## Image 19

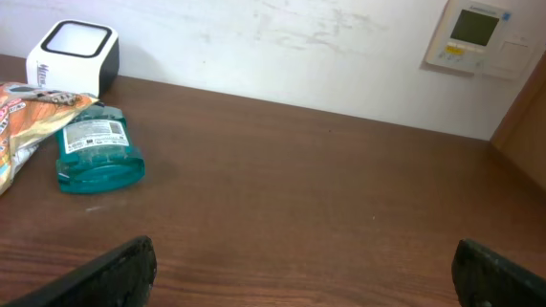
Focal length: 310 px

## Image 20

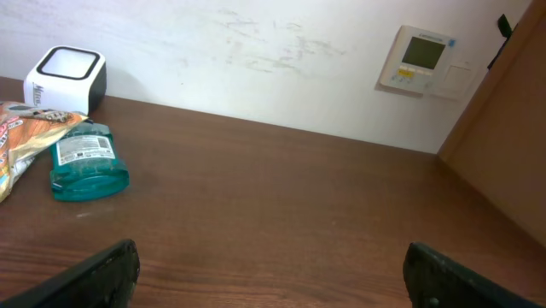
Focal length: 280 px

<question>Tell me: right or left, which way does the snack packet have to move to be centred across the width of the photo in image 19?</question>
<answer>Right</answer>
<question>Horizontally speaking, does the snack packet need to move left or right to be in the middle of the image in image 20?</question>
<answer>Right</answer>
